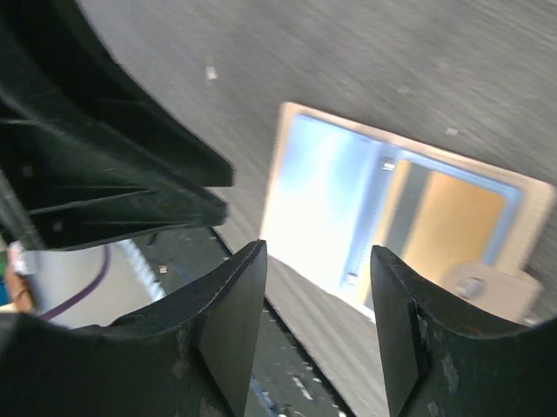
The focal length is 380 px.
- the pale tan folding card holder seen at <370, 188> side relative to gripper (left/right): right
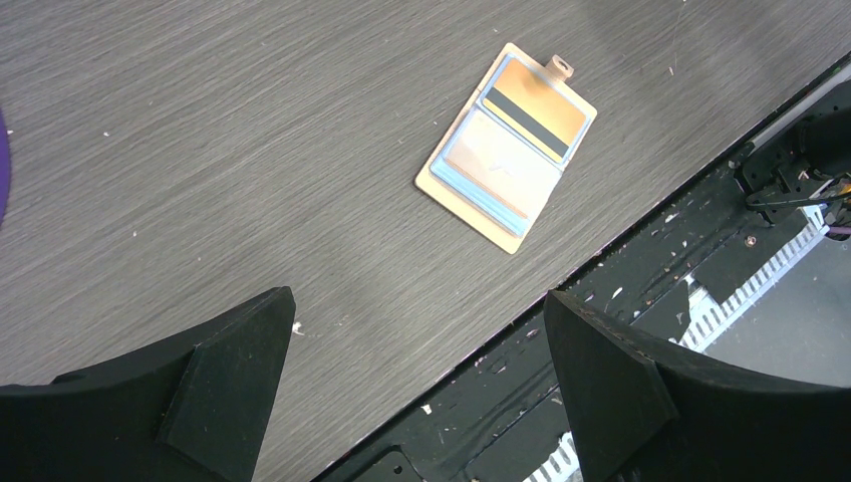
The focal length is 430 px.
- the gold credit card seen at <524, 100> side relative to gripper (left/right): right
